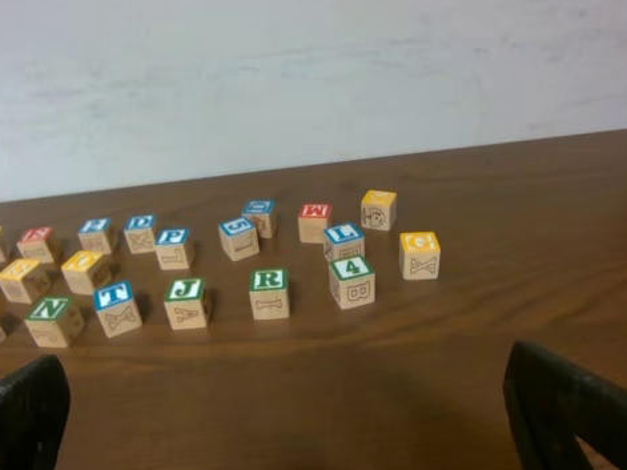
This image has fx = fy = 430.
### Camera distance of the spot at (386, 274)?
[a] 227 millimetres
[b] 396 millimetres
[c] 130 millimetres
b

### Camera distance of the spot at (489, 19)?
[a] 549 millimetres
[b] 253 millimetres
a

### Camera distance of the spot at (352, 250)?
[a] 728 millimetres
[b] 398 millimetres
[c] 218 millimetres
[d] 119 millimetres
b

